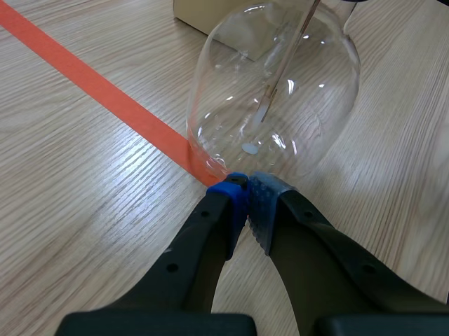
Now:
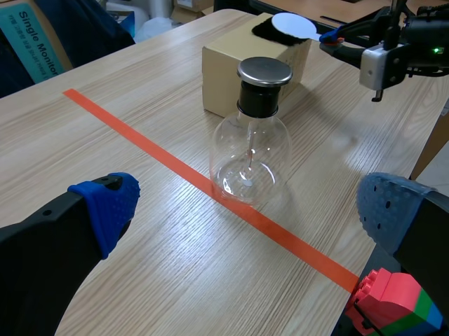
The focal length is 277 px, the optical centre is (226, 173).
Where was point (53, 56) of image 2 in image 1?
out of view
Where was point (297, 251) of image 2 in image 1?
hidden
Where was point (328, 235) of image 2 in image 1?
[384, 248]
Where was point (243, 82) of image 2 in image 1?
out of view
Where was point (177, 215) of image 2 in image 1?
[121, 203]
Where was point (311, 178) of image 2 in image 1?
[347, 148]
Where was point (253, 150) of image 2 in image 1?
[292, 84]
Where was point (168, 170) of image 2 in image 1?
[105, 113]
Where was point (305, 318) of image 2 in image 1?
out of view
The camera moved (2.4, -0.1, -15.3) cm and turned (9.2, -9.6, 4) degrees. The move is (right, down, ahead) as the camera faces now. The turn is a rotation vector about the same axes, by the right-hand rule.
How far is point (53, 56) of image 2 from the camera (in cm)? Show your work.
Match in image 1: out of view, so can't triangulate
Depth ≈ 54.9 cm
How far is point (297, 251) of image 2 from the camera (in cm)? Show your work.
Match in image 1: hidden, so can't triangulate
Depth ≈ 29.1 cm
